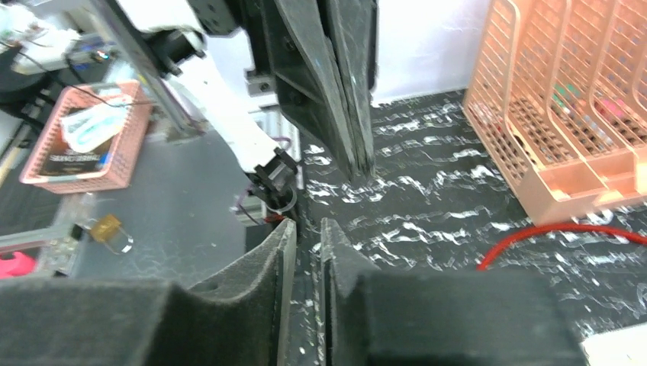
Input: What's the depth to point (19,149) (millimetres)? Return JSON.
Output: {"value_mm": 2057}
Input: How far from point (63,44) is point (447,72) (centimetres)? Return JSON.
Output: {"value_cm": 124.5}
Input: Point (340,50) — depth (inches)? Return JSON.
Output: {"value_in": 5.5}
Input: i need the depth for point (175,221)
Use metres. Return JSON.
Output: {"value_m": 0.709}
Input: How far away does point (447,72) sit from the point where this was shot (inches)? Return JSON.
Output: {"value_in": 32.7}
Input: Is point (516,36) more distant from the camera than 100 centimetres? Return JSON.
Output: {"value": false}
